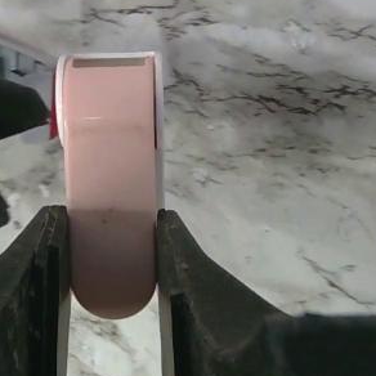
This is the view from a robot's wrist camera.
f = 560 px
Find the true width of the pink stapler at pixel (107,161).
Maybe 2.3cm.
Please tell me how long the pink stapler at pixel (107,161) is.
That's around 6.8cm.
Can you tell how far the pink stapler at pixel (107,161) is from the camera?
Depth: 13.4cm.
